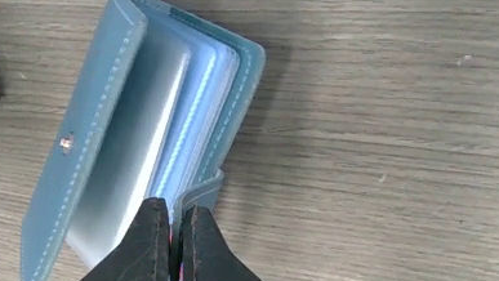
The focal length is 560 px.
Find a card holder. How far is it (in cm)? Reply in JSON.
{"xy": [108, 152], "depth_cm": 18.2}
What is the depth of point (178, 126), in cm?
17.2
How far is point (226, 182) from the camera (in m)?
0.221
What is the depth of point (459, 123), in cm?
18.8
